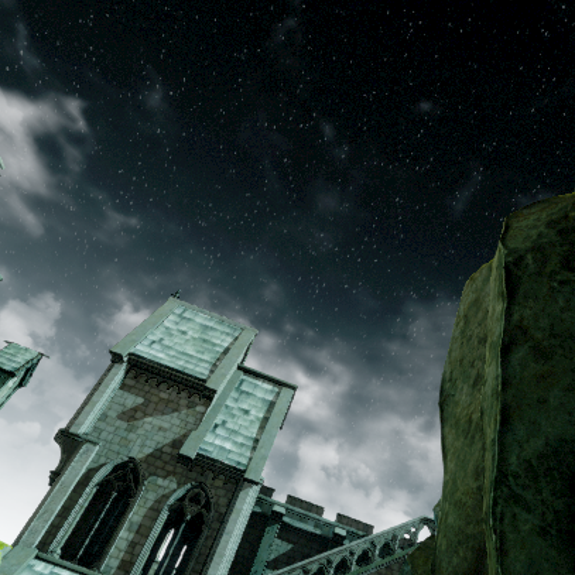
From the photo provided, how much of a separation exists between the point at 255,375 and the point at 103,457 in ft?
28.4

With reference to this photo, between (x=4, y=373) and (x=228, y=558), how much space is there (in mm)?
10955

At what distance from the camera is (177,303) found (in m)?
27.8

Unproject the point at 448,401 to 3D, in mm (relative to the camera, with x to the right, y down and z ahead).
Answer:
(2163, 1544, 5727)

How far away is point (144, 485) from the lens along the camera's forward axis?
1976 cm

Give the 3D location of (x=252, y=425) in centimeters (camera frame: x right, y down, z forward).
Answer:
(-167, 709, 2277)

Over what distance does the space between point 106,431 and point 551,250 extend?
21160 millimetres

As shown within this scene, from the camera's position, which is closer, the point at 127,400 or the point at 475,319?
the point at 475,319

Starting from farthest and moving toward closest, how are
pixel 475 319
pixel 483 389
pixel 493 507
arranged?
pixel 475 319, pixel 483 389, pixel 493 507

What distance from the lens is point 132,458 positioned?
66.6ft

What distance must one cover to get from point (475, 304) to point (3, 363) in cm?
1668

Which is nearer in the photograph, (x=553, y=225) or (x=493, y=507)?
(x=493, y=507)

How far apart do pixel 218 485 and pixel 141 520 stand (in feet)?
10.7

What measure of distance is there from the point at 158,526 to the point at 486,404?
18817mm

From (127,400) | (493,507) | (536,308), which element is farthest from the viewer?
(127,400)

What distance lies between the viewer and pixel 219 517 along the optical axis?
19.3 m

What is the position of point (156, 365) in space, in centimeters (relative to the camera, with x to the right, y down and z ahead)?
(-632, 395, 2301)

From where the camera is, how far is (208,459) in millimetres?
20366

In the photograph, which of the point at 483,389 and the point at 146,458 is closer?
the point at 483,389

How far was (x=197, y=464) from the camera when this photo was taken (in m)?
20.4

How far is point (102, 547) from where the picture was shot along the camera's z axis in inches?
1040

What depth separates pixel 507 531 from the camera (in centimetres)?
271

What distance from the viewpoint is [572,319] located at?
3.37 m
